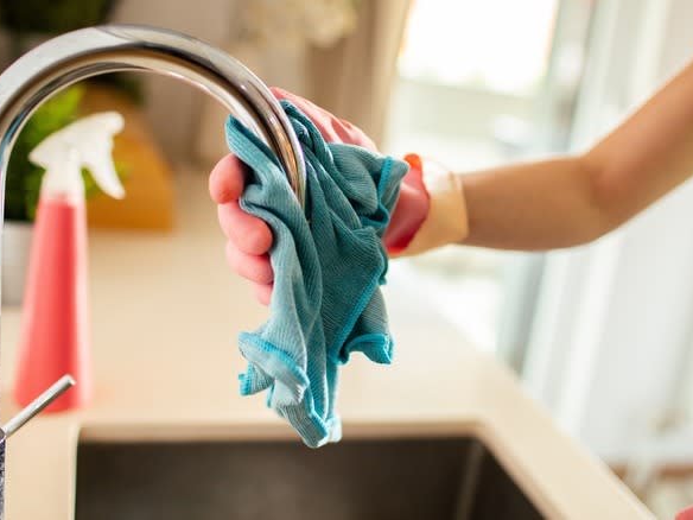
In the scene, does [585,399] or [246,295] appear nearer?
[246,295]

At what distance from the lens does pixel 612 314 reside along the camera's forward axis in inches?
81.2

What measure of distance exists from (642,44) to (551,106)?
273 mm

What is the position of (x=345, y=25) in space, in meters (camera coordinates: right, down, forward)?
(0.00, -0.50, 1.75)

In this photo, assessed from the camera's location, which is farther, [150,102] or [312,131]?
[150,102]

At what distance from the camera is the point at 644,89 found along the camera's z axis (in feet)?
6.18

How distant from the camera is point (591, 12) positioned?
1.99 meters

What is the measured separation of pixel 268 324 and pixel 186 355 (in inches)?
22.4

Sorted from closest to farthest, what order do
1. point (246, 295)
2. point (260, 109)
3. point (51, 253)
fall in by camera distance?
point (260, 109) < point (51, 253) < point (246, 295)

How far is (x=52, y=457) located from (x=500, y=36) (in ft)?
6.28

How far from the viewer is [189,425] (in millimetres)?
834

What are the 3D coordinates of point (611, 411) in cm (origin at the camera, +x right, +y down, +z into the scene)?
(72, 41, 220)

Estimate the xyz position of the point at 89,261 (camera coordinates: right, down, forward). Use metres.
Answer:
(-0.38, 0.00, 1.23)

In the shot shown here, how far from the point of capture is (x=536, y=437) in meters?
0.87

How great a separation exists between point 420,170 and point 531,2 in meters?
1.69

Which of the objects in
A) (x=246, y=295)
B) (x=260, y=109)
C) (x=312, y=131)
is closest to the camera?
(x=260, y=109)

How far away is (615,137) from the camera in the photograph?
2.56 feet

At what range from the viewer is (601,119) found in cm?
197

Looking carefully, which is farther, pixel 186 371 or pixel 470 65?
pixel 470 65

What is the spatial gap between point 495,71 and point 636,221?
70 centimetres

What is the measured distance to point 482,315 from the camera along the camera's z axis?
2.80 metres

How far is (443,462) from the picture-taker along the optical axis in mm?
920

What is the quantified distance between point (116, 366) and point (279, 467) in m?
0.21
